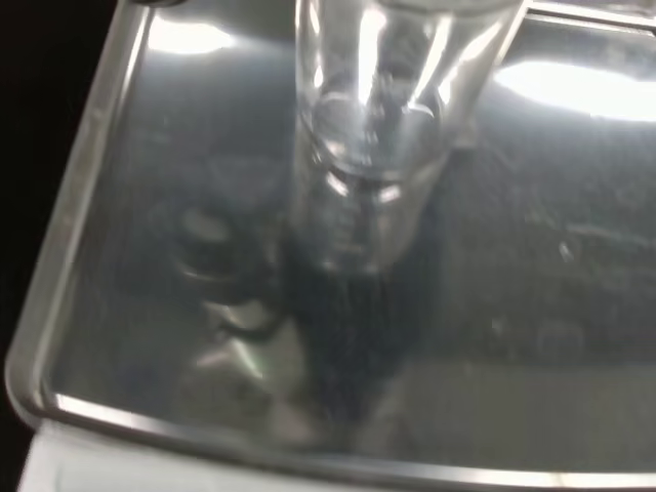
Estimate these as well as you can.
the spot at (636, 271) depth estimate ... 181 mm
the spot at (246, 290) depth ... 172 mm
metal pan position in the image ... (533, 338)
